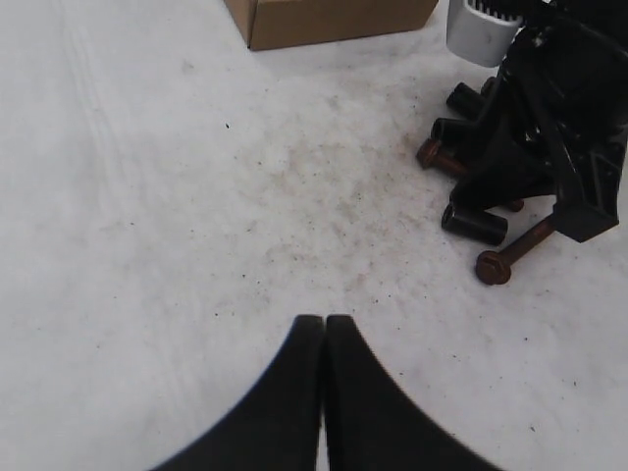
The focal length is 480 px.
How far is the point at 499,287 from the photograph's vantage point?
0.28 meters

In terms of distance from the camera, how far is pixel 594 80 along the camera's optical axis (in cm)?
21.3

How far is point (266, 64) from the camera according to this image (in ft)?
1.10

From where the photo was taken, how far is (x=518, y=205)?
0.31 meters

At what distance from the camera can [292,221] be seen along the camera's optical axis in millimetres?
273

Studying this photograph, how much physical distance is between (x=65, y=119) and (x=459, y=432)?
0.27 metres

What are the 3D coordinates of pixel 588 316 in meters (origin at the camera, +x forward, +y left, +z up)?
(0.282, -0.158, -0.059)

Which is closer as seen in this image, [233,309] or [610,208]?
[610,208]

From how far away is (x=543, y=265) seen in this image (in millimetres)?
295

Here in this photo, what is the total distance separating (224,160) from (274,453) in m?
0.23

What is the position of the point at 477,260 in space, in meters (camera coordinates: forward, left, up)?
(0.280, -0.094, -0.027)

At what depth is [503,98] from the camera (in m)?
0.27

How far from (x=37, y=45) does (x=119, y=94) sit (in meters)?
0.06

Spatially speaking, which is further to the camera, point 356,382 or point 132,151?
point 132,151

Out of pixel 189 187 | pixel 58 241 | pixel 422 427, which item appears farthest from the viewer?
pixel 189 187

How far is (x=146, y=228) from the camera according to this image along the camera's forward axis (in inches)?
9.91

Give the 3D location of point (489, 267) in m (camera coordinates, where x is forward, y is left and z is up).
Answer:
(0.271, -0.097, -0.030)

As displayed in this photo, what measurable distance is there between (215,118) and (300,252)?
10.4 centimetres

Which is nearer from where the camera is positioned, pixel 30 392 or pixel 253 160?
pixel 30 392

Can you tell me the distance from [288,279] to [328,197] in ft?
0.19

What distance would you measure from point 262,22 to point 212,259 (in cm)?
16.6

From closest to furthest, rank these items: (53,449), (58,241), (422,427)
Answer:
(422,427), (53,449), (58,241)

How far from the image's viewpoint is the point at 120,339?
0.723 ft
